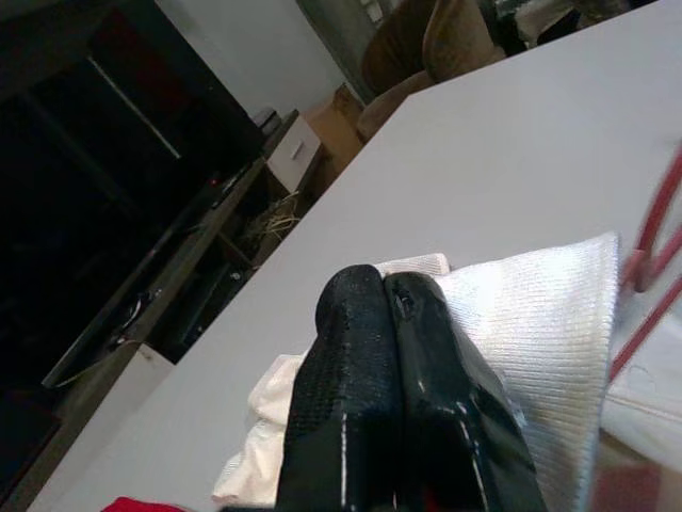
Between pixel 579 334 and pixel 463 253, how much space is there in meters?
0.36

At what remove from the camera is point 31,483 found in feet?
3.35

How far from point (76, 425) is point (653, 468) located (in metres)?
1.30

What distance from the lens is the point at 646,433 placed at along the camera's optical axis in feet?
0.71

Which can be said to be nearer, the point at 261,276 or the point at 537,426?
the point at 537,426

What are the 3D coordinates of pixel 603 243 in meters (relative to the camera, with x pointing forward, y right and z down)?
(0.093, 0.056, -0.003)

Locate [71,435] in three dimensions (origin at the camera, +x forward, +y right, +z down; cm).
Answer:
(111.6, -71.3, 46.1)

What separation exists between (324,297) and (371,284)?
0.041ft

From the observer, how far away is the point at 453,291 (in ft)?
0.34

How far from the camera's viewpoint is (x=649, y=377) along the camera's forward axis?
227 mm

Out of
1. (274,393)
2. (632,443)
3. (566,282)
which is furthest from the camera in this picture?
(274,393)

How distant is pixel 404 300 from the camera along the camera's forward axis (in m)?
0.08

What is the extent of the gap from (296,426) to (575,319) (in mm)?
57

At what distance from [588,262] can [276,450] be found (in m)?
0.35

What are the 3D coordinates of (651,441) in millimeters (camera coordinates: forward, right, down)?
(214, 152, 91)

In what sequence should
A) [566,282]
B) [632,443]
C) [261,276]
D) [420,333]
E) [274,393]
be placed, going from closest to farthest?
[420,333] < [566,282] < [632,443] < [274,393] < [261,276]

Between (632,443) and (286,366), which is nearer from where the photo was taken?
(632,443)

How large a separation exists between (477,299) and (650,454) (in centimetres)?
18.7

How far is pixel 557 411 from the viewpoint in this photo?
0.08 meters

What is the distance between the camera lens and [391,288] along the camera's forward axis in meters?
0.08

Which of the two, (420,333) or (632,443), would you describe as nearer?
(420,333)

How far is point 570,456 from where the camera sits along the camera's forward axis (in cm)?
7.3

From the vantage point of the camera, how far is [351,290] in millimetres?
82
